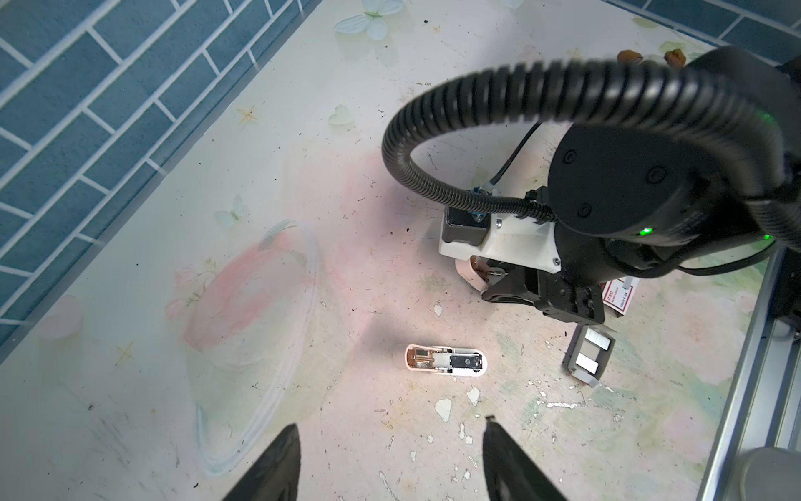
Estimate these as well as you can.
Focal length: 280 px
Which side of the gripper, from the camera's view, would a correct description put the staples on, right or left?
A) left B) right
B)
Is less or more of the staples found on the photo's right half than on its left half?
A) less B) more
B)
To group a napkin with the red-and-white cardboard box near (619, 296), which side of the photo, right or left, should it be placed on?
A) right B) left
A)
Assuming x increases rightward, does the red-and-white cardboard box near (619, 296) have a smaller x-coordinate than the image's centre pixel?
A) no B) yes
A)
